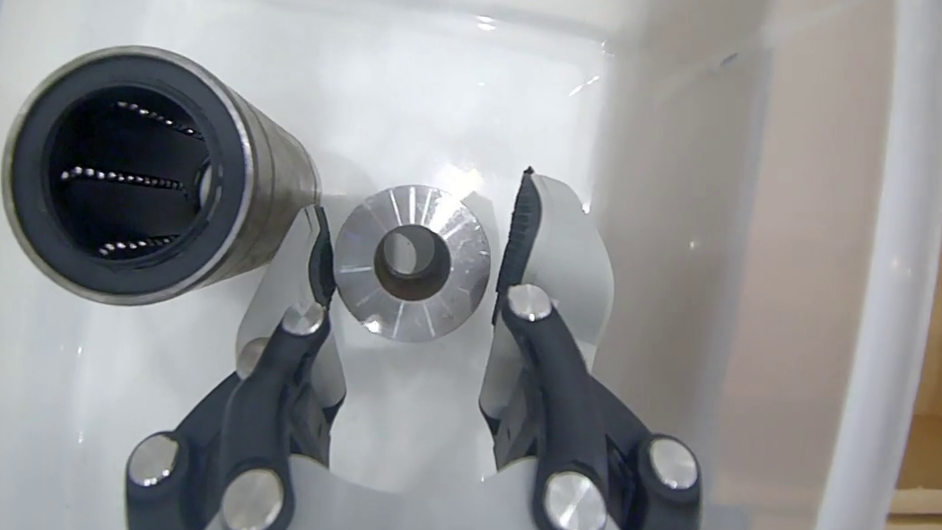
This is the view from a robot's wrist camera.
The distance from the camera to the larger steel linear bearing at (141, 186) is 11 centimetres.
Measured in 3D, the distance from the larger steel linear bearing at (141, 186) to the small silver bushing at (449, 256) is 8 centimetres.
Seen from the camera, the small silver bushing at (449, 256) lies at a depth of 10 centimetres.
